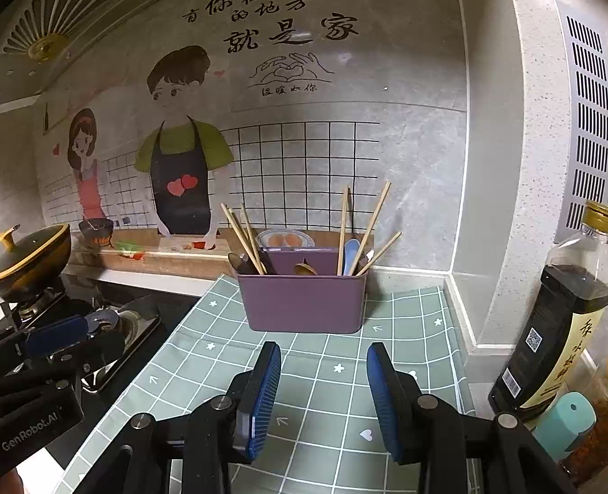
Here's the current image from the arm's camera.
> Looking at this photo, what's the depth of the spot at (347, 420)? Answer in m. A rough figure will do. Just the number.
0.27
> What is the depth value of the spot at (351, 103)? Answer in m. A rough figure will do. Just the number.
0.40
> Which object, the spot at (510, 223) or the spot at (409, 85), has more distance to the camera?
spot at (409, 85)
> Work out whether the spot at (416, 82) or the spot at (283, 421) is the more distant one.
spot at (416, 82)
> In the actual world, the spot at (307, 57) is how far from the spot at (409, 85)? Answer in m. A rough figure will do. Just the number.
0.17
